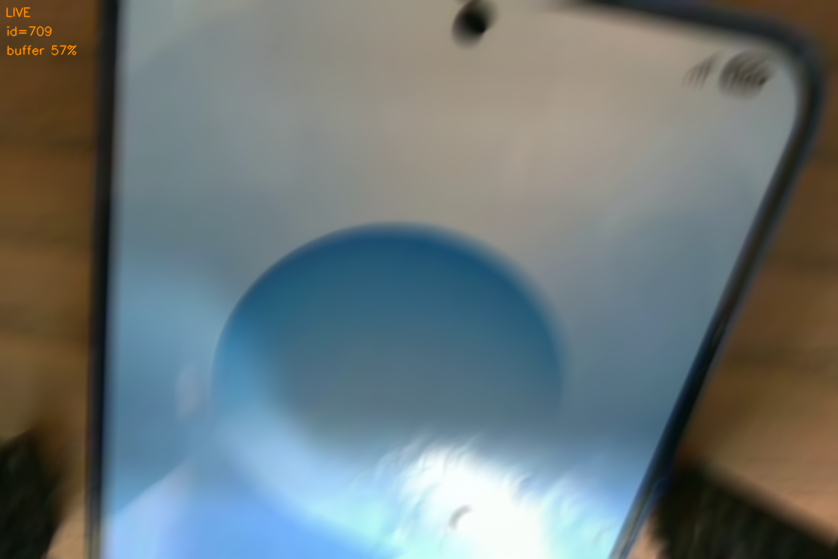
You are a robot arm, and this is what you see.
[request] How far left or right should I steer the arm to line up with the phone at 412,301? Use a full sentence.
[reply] I need to move sideways to line up with the phone at 412,301, and the move is 0.8cm right.
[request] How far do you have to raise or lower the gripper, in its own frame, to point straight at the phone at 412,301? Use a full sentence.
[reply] The TCP, moving up or down in the tool frame to center on the phone at 412,301, needs to go 3.4cm up.
